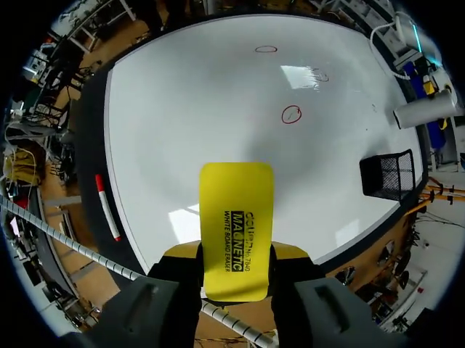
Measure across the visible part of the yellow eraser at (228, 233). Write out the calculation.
Physical span ≈ 4.4 cm
Edges: (200, 233), (272, 233)
Span in the image = 272 - 200 = 72 px
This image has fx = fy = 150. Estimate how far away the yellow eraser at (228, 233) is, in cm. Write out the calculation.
Depth = focal length · physical span / span in the image = 150 · 4.4 / 72 = 9.2 cm
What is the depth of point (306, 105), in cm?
22.1
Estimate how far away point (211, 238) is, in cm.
8.8
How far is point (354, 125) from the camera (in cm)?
22.1
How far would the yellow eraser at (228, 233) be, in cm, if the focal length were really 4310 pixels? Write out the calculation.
Depth = focal length · physical span / span in the image = 4310 · 4.4 / 72 = 263.4 cm
